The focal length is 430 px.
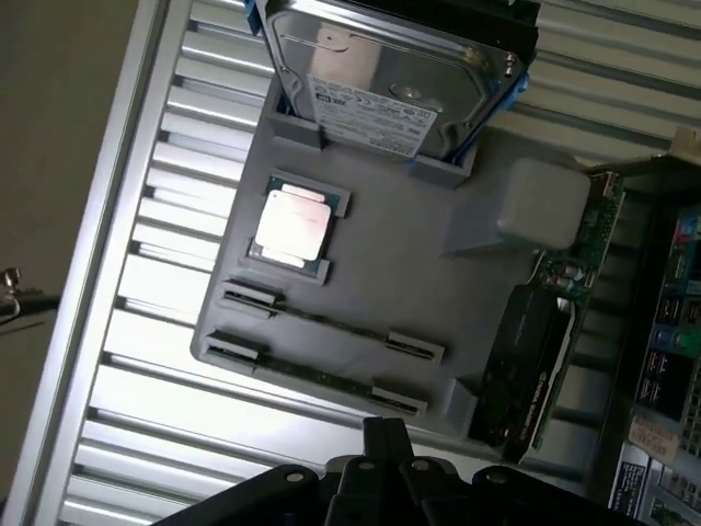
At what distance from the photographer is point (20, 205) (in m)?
1.159

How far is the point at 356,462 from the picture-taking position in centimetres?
10.8

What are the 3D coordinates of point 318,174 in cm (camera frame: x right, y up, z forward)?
(-2.1, 6.3, 29.2)

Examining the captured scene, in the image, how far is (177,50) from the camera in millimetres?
301

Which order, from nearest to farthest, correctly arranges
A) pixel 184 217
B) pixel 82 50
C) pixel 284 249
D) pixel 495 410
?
pixel 495 410 → pixel 284 249 → pixel 184 217 → pixel 82 50

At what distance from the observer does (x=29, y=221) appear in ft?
3.801

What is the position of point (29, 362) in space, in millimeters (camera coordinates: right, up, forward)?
(-876, -257, 1165)

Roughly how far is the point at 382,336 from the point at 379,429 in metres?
0.148

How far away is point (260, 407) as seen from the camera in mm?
296

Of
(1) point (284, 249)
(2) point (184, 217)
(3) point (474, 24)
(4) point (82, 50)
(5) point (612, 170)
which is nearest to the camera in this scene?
(3) point (474, 24)

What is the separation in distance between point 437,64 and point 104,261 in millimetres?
259

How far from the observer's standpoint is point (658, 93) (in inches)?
11.86

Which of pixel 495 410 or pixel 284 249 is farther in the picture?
pixel 284 249

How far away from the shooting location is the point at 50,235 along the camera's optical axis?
115.5 cm

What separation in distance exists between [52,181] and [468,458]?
1.291m

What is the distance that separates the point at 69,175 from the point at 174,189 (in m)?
1.083

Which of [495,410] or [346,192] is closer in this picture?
[495,410]

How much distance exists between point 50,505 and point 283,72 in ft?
1.063

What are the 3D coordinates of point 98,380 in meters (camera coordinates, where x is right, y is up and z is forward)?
(-0.175, -0.078, 0.297)

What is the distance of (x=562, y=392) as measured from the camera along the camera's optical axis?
0.298 m

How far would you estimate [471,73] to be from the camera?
6.13 inches

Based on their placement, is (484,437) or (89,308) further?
(89,308)

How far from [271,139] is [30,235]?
3.900 feet
